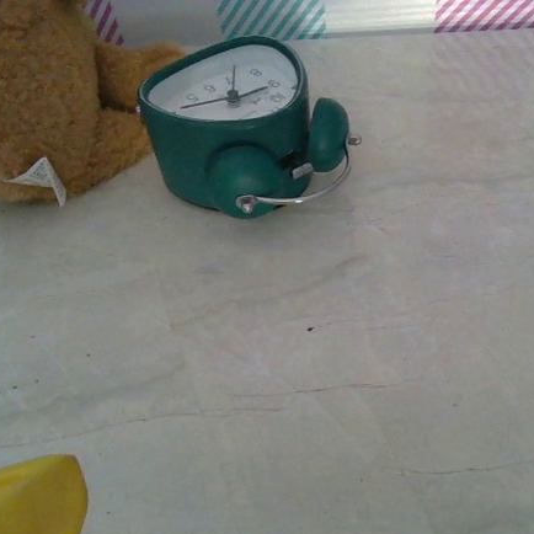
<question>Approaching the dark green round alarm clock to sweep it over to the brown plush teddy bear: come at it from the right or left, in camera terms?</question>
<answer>right</answer>
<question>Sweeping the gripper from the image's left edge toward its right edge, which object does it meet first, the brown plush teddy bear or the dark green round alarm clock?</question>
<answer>the brown plush teddy bear</answer>
